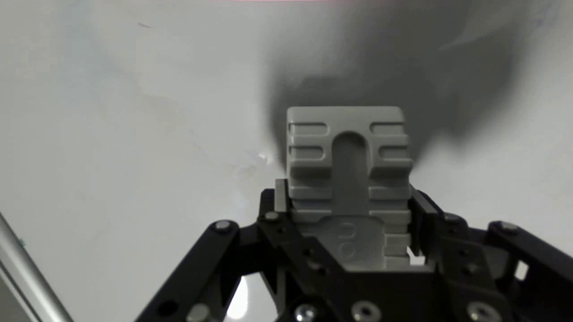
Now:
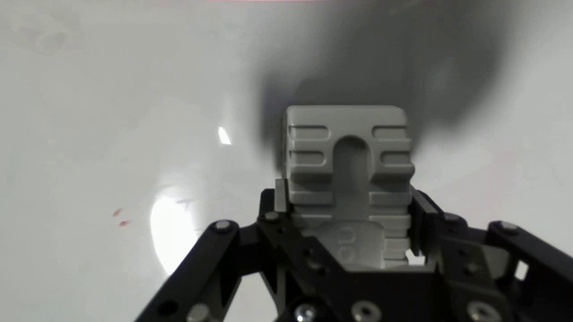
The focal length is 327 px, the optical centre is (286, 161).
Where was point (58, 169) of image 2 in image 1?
hidden
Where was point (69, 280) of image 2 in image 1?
out of view
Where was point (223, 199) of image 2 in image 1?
hidden
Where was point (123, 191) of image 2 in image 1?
hidden
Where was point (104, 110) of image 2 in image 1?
hidden
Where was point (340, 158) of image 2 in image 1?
moved
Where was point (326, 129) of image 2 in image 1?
moved
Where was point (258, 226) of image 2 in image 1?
on the gripper
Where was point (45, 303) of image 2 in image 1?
out of view
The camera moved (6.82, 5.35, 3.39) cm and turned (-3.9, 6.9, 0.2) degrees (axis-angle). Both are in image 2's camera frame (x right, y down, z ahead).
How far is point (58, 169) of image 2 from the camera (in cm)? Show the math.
Match in image 1: hidden, so can't triangulate
Depth ≈ 18.1 cm
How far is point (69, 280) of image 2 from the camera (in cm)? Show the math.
Match in image 1: out of view, so can't triangulate
Depth ≈ 20.6 cm
